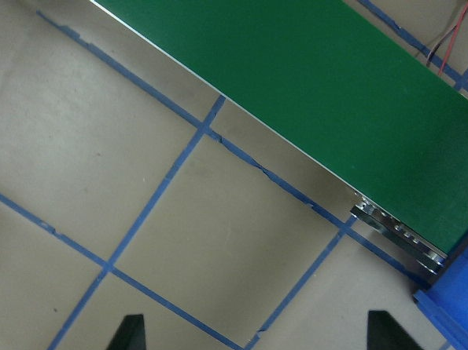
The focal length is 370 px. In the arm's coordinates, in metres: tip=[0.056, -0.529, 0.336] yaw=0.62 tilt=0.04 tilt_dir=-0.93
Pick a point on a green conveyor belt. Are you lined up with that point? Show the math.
Green conveyor belt: pixel (306, 64)
Where the gripper would land: (235, 194)
Gap right in the image ≈ 0.077 m
Gap up in the image ≈ 0.155 m
Image right, in the arm's axes = (cos(yaw), sin(yaw)) = (cos(0.62), sin(0.62)) = (0.814, 0.581)
Image up, in the arm's axes = (-sin(yaw), cos(yaw)) = (-0.581, 0.814)
Move = gap right * image right + gap up * image up = 0.077 * (0.814, 0.581) + 0.155 * (-0.581, 0.814) = (-0.027, 0.171) m
New position = tip + move = (0.056, -0.529) + (-0.027, 0.171) = (0.029, -0.358) m
Distance to move = sqrt((-0.027)^2 + 0.171^2) = 0.173 m
Lined up (within 0.02 m)? 0.173 >= 0.02, so no
